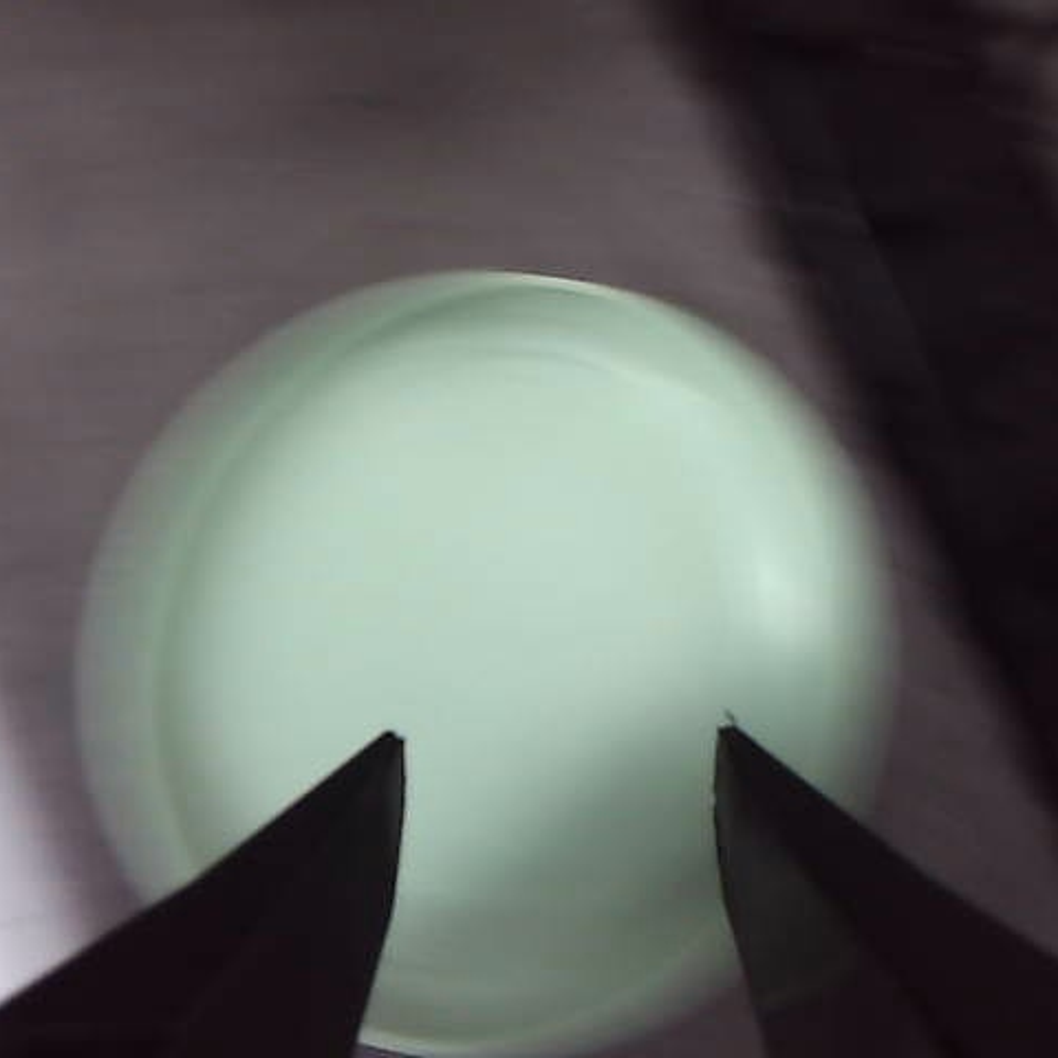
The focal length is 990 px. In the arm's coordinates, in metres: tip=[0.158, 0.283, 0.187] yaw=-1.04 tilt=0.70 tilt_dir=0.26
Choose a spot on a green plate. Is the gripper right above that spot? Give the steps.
Green plate: at (519, 523)
Going straight down, the gripper lands at: (424, 798)
Error right in the image ≈ 0.023 m
Error up in the image ≈ 0.078 m
Image right, in the arm's axes = (cos(yaw), sin(yaw)) = (cos(-1.04), sin(-1.04)) = (0.506, -0.862)
Image up, in the arm's axes = (-sin(yaw), cos(yaw)) = (0.862, 0.506)
Move = error right × image right + error up × image up = 0.023 × (0.506, -0.862) + 0.078 × (0.862, 0.506) = (0.079, 0.020) m
Goal = tip + move = (0.158, 0.283) + (0.079, 0.020) = (0.237, 0.303) m
Distance to move = √(0.079² + 0.020²) = 0.081 m
Lined up (within 0.02 m)? 0.081 ≥ 0.02, so no
